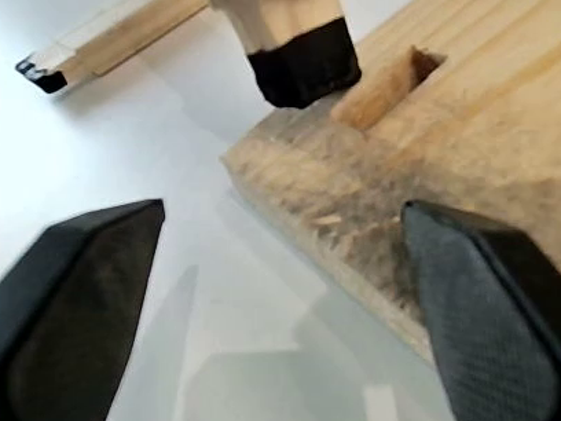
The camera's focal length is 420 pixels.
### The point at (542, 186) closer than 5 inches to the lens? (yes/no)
yes

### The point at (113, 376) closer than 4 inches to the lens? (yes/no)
yes

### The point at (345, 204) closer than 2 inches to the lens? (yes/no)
no

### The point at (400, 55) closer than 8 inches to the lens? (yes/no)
yes

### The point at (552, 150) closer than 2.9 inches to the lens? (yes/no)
no

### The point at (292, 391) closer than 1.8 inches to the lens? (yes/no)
no

